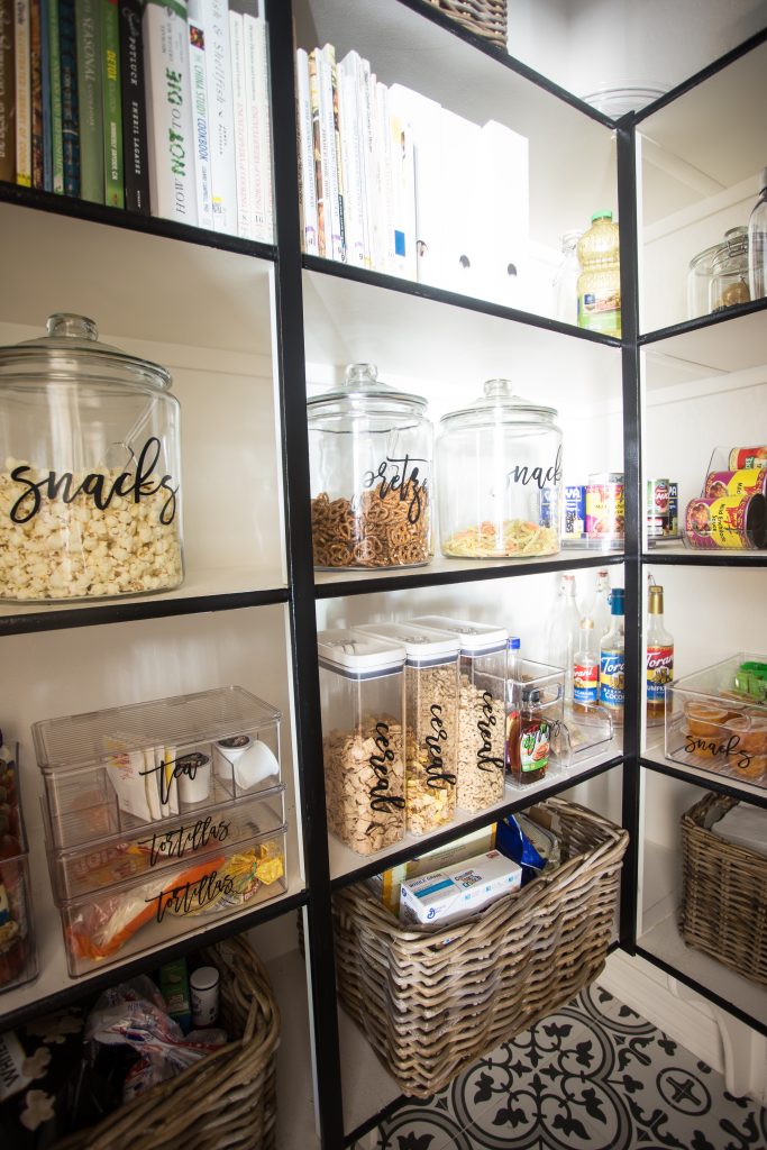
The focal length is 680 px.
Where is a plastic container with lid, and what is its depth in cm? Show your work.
Location: (364, 737)
Edge pixels: (356, 631), (368, 852)
Size in pixels = sqrt((368 - 356)**2 + (852 - 631)**2) = 221 px
Actual size ~ 28.0 cm
Distance = focal length * actual size / size in pixels = 680 * 28.0 / 221 = 86.2 cm
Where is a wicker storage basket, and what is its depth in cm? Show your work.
Location: (481, 959)
Edge pixels: (364, 1028), (619, 874)
Size in pixels = sqrt((619 - 364)**2 + (1028 - 874)**2) = 298 px
Actual size ~ 39.6 cm
Distance = focal length * actual size / size in pixels = 680 * 39.6 / 298 = 90.4 cm
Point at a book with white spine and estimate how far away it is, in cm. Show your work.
Location: (352, 160)
Edge pixels: (349, 52), (358, 266)
Size in pixels = sqrt((358 - 349)**2 + (266 - 52)**2) = 214 px
Actual size ~ 25.5 cm
Distance = focal length * actual size / size in pixels = 680 * 25.5 / 214 = 81.0 cm
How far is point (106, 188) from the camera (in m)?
0.66
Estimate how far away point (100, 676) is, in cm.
90.2
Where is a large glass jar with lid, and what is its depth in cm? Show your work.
Location: (370, 474)
Edge pixels: (365, 364), (374, 566)
Size in pixels = sqrt((374 - 365)**2 + (566 - 364)**2) = 202 px
Actual size ~ 27.2 cm
Distance = focal length * actual size / size in pixels = 680 * 27.2 / 202 = 91.6 cm
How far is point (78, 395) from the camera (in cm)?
69.6
